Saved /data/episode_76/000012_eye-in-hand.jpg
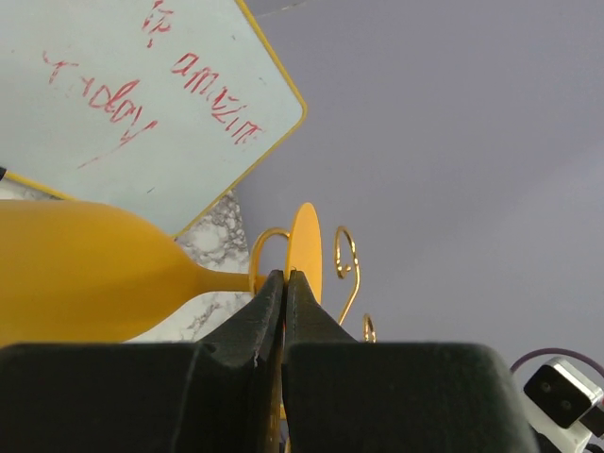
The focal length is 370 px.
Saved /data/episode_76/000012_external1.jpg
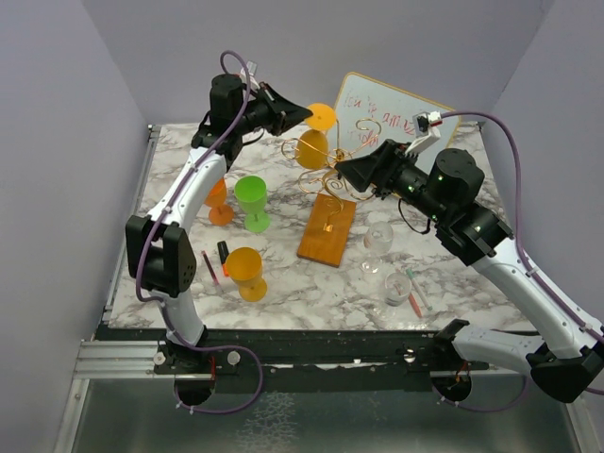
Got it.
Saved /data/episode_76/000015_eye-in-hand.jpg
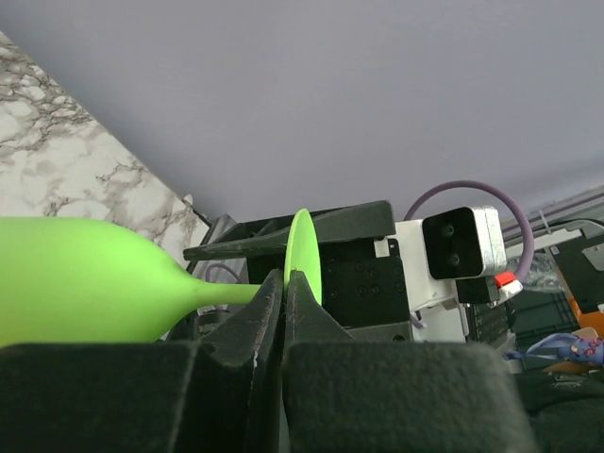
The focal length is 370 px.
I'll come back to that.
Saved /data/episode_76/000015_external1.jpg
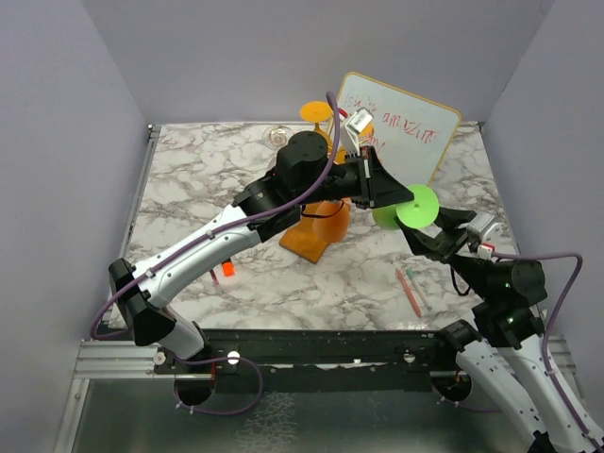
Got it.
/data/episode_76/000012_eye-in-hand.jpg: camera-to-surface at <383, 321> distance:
0.82 meters
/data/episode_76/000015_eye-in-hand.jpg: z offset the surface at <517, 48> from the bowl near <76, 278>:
0.33 meters
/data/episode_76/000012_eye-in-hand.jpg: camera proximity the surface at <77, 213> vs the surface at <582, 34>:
the surface at <77, 213>
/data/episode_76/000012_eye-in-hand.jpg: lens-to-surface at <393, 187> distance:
0.74 meters
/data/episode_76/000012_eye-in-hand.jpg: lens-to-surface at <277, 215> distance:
0.83 meters
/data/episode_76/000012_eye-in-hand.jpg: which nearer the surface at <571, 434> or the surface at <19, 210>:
the surface at <19, 210>
